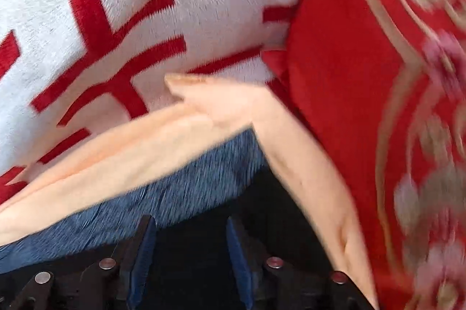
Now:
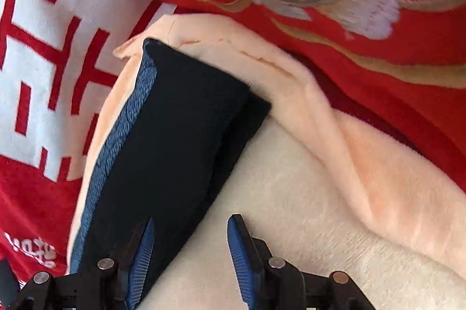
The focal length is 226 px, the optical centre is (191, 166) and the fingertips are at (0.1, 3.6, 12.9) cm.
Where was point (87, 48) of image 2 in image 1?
[143, 51]
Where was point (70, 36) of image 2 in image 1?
[138, 18]
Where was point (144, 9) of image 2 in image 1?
[237, 51]
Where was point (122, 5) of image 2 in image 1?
[231, 33]
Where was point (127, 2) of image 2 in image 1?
[237, 33]
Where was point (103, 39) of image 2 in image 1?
[170, 53]
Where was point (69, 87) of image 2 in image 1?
[81, 87]
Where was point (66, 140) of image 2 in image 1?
[30, 150]
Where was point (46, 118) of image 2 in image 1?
[20, 114]
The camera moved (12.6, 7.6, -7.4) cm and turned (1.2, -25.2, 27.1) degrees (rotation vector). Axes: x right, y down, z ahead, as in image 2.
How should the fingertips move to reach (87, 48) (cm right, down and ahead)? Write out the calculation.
Same point in image 1: (143, 51)
Lens distortion: too large to triangulate
Depth ~ 23.3 cm
Right of the camera ~ -13.1 cm
Down from the camera ~ -14.8 cm
Offset = (right, down, depth) - fingertips = (-13.1, -14.8, 23.3) - (0.1, 3.6, 12.9) = (-13.2, -18.4, 10.4) cm
Would closing now pinch that exact spot? no
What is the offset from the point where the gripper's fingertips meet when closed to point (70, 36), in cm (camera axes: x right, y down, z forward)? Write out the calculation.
Same point in image 1: (138, 18)
Lens distortion: too large to triangulate
Depth ~ 21.1 cm
Right of the camera ~ -14.8 cm
Down from the camera ~ -15.8 cm
Offset = (right, down, depth) - fingertips = (-14.8, -15.8, 21.1) - (0.1, 3.6, 12.9) = (-14.9, -19.4, 8.2) cm
Would closing now pinch that exact spot? no
